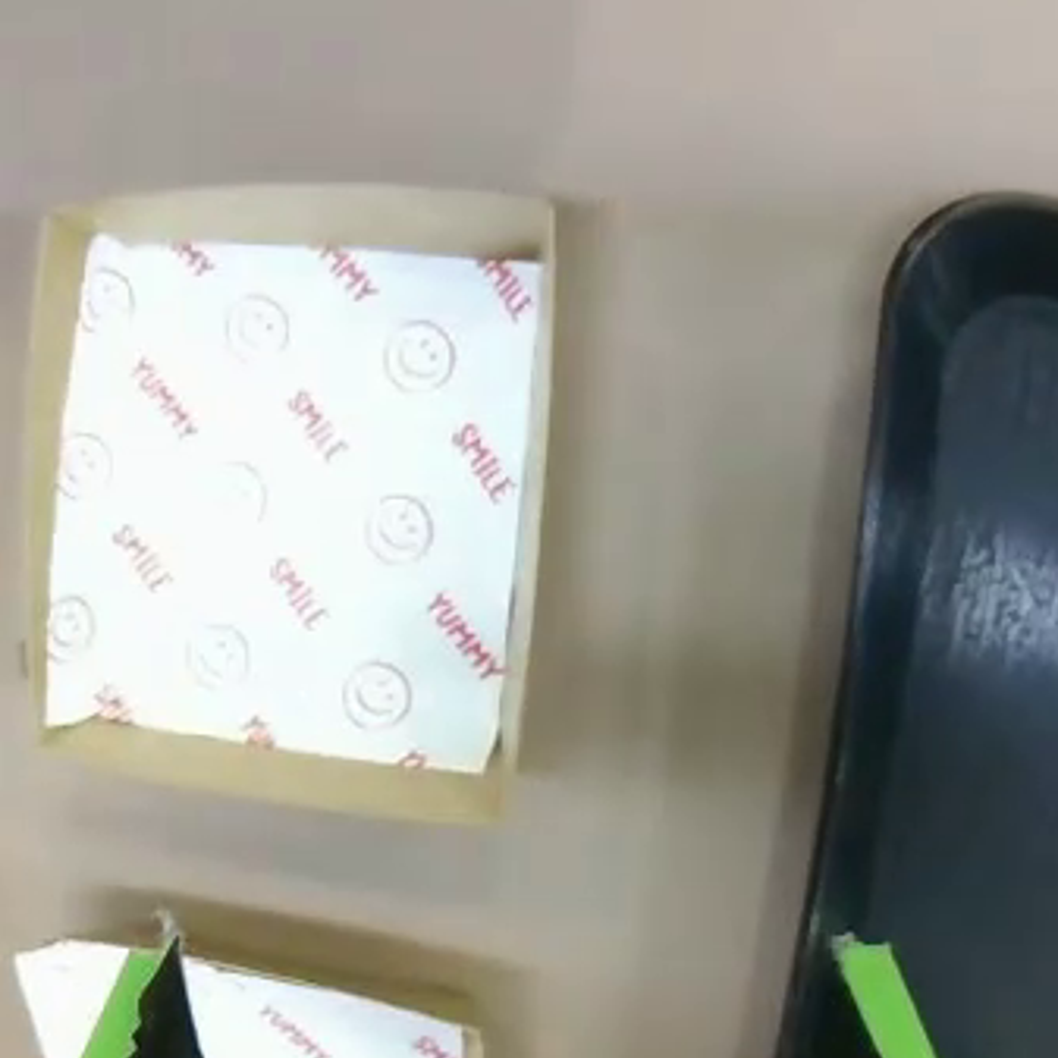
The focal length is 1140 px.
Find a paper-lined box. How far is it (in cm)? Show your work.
Location: (287, 431)
Opposite edges: (274, 799), (297, 191)
Size in the image = √((297 - 274)² + (799 - 191)²) = 608 px
True size ≈ 15.9 cm
Distance from the camera = focal length × true size / size in the image = 1140 × 15.9 / 608 = 29.8 cm
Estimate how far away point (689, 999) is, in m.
0.29
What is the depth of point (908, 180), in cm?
23.7
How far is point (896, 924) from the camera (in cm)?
27.2
